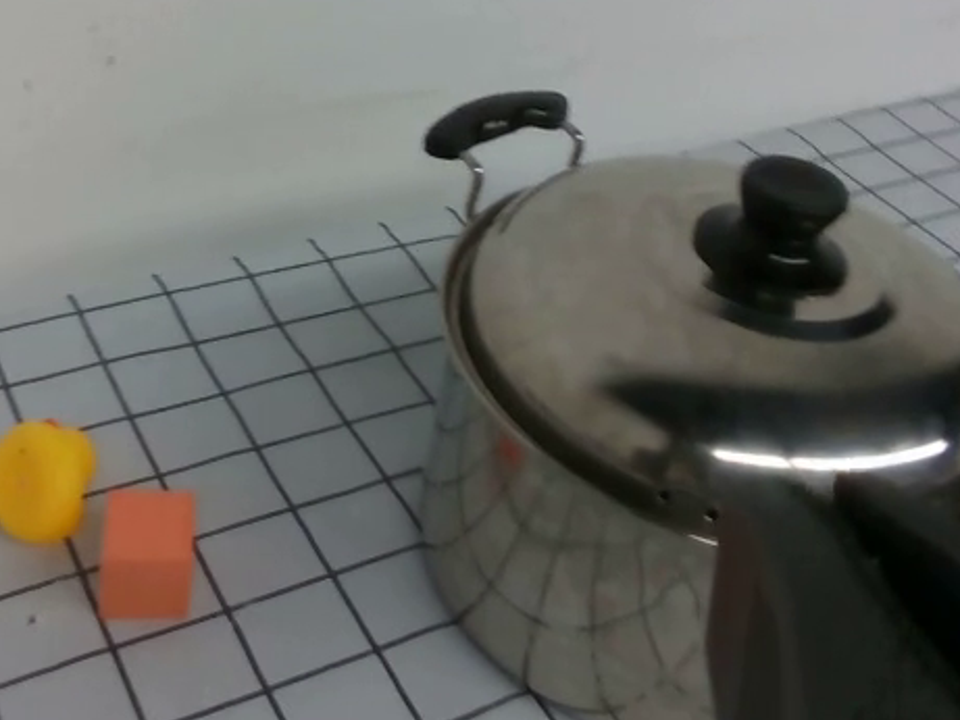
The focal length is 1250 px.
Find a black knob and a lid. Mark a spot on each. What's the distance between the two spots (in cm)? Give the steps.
Black knob: at (794, 198), depth ≈ 43.5 cm
Lid: at (677, 319), depth ≈ 43.8 cm
Gap across the image ≈ 5.7 cm
Depth gap = 43.8 - 43.5 = 0.3 cm
Total distance = √(gap across the image² + depth gap²) = √(5.7² + 0.3²) = 5.7 cm
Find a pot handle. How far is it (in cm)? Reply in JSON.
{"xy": [488, 119], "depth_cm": 54.9}
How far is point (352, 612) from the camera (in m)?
0.523
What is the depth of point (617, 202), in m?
0.496
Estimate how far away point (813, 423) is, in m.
0.406
